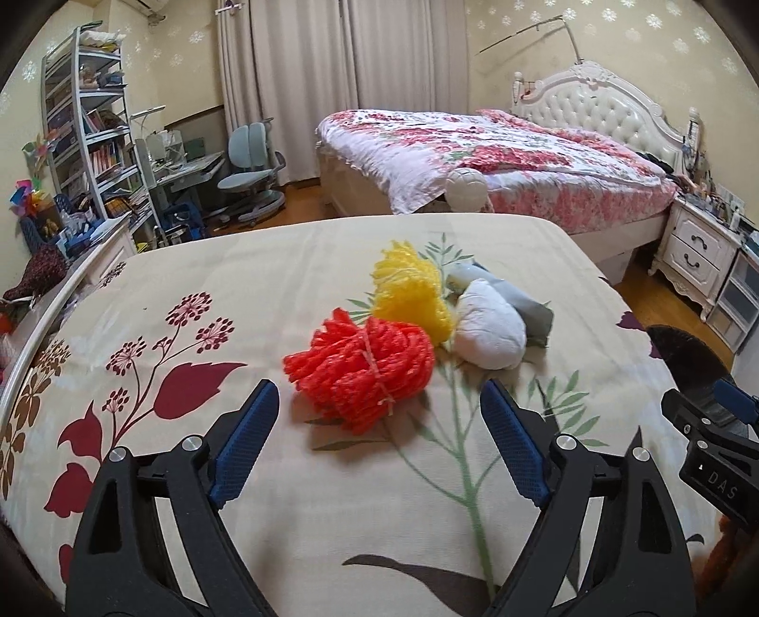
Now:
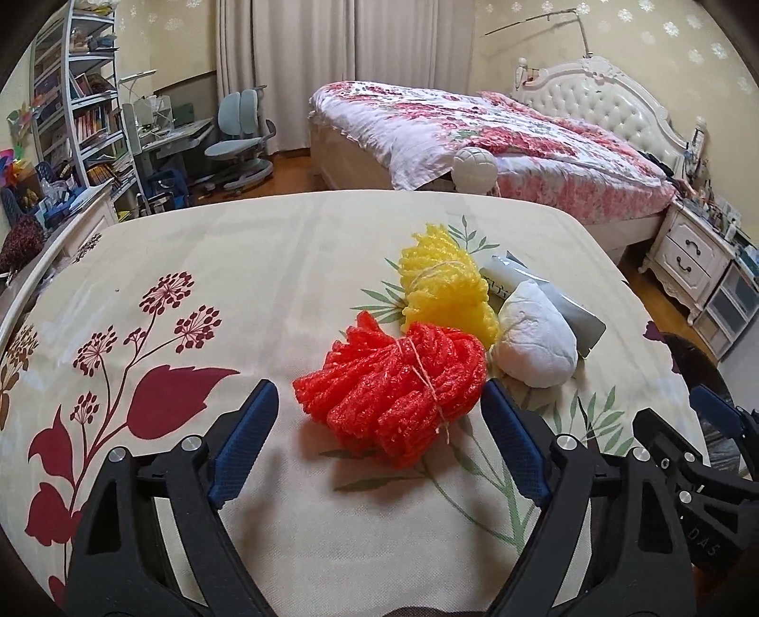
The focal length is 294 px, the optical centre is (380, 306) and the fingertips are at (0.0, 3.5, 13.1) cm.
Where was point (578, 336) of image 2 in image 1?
[531, 324]
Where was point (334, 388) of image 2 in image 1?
[309, 364]
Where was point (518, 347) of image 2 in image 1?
[467, 334]
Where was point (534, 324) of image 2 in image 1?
[481, 314]
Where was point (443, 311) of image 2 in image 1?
[400, 307]
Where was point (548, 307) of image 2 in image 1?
[495, 299]
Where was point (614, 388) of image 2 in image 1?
[577, 372]
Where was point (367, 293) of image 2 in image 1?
[352, 302]
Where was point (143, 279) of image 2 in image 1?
[167, 299]
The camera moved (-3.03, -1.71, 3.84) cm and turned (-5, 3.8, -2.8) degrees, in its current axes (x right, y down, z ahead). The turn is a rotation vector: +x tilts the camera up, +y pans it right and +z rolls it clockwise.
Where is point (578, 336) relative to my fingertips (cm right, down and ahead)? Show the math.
Same point in image 1: (531, 324)
Lens distortion: too large to triangulate
Estimated depth: about 14.6 cm
Right of the camera: about 11.9 cm
Down from the camera: about 1.8 cm
From the fingertips = (right, down, depth) - fingertips = (11.9, 1.8, 14.6) - (0.0, 3.5, 13.1) = (11.9, -1.7, 1.5) cm
Is that point where the fingertips would close? no
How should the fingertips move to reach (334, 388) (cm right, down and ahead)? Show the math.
Same point in image 1: (309, 364)
Lens distortion: small
Corrected for the turn = (309, 364) rotated by (5, -3.8, 2.8) degrees = (287, 335)
Parallax in y = 335 - 388 = -53 px
Pixels from centre = 335 - 306 = 29 px
Depth = (focal length * move down - pixels from centre * move ahead) / parallax = (294 * (-1.71) - 29 * 3.84) / (-53) = (-502.74 - 111.36) / (-53) = -614.1 / (-53) = 11.6 cm
Right of the camera = (x - centre x) * depth / focal length = (334 - 380) * 11.6 / 294 = -1.8 cm
Down from the camera = (y - centre y) * depth / focal length = (388 - 306) * 11.6 / 294 = 3.2 cm
From the fingertips = (right, down, depth) - fingertips = (-1.8, 3.2, 11.6) - (0.0, 3.5, 13.1) = (-1.8, -0.3, -1.5) cm
Is that point where the fingertips would close? yes
